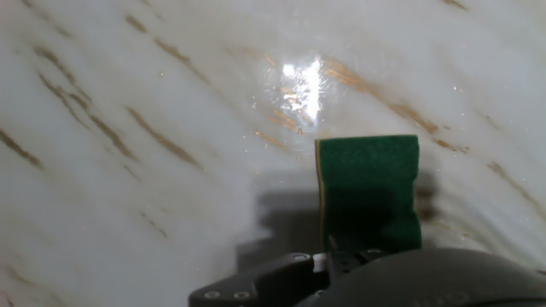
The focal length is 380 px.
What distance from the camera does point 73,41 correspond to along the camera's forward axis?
0.306m

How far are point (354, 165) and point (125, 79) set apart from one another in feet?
0.625

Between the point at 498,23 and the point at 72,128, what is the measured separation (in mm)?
344

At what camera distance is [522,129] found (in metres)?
0.303

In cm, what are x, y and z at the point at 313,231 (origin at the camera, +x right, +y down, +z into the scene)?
(2.8, 6.1, 30.9)

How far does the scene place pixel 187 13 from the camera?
30.4cm

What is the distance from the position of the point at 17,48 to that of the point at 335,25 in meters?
0.253

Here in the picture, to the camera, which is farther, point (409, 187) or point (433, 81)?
point (433, 81)

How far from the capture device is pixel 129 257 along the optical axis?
1.021ft

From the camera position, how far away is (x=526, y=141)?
0.303 m

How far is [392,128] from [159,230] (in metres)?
0.203

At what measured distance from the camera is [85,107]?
30.8cm

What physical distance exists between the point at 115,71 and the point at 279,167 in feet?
0.493

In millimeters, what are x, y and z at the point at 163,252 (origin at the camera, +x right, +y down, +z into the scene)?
(-92, 79, 311)

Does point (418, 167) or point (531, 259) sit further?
point (531, 259)

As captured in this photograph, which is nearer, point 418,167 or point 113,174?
point 418,167

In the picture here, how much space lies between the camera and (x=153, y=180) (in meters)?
0.309

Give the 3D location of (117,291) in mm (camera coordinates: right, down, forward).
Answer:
(-130, 110, 312)

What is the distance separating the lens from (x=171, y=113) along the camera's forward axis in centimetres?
30.7

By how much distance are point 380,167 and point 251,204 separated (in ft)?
0.344

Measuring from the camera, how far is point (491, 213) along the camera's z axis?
0.306 metres
